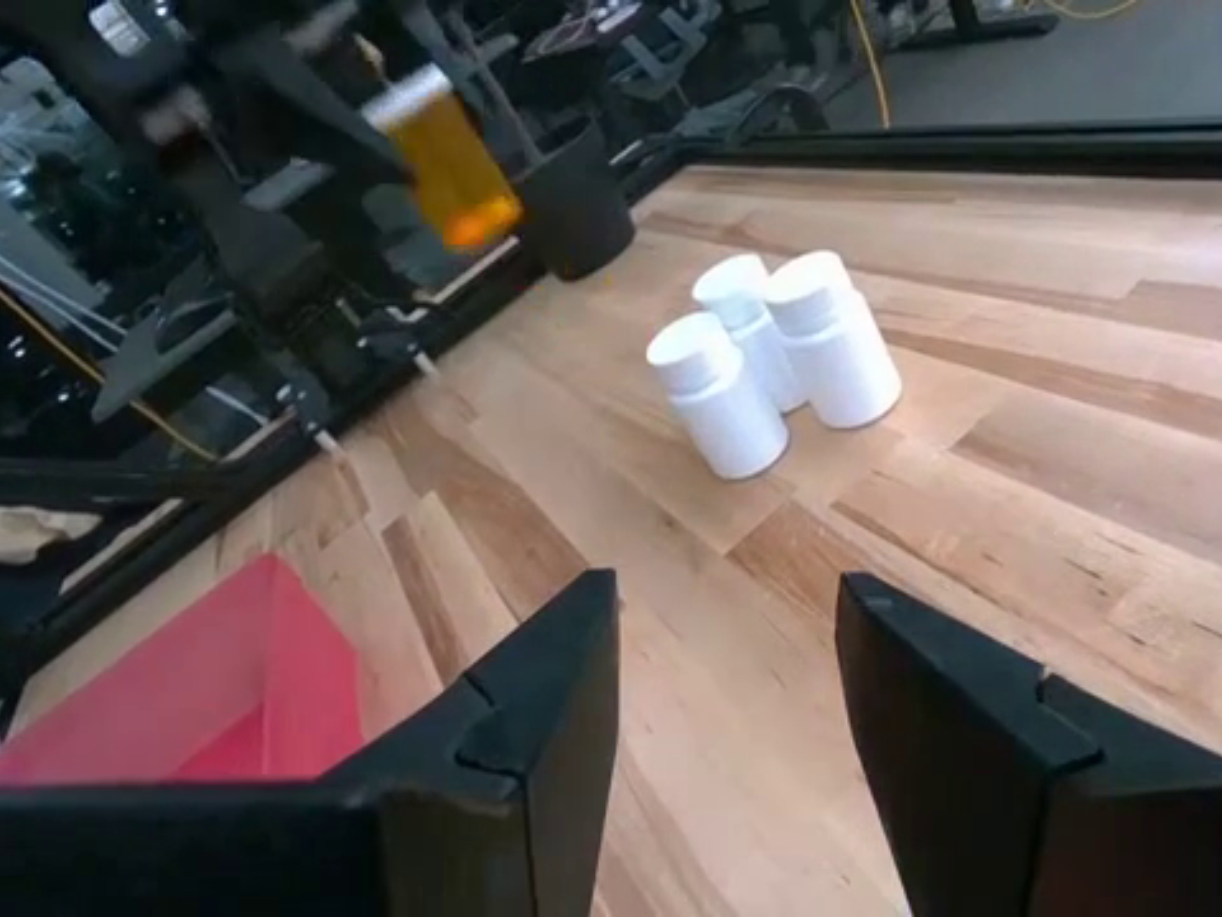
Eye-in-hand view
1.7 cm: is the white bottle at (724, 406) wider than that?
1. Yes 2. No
1.
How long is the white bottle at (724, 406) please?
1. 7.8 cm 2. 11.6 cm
1.
